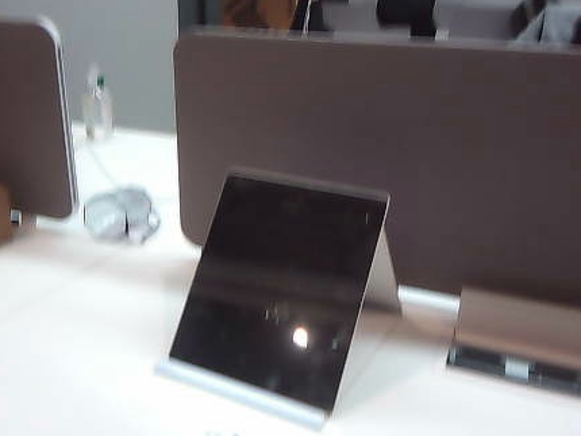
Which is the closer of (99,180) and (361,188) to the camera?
(361,188)

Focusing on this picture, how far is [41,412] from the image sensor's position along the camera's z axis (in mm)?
597

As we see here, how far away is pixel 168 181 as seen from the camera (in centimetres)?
132.1

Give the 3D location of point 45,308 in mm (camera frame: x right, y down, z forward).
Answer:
(-320, 118, 795)

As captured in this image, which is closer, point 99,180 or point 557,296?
point 557,296

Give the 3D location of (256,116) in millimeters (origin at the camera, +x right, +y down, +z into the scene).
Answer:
(-45, -132, 802)

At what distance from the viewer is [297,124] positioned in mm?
783

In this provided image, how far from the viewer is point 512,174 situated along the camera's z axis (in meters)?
0.707

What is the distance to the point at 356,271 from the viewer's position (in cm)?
63.0

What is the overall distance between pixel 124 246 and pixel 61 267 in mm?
115

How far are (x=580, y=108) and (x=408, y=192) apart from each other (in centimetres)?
20.7

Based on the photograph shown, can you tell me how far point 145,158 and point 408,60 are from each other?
92.1cm

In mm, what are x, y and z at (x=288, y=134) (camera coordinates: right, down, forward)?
(-3, -108, 793)

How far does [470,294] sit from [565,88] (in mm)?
262

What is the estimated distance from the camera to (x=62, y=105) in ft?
3.021

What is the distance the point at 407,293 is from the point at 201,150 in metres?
0.349

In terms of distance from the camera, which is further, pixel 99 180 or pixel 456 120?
pixel 99 180

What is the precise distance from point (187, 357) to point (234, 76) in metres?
0.361

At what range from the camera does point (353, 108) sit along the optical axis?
74.9cm

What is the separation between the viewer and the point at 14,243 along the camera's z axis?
39.42 inches

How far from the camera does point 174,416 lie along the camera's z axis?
0.596 meters
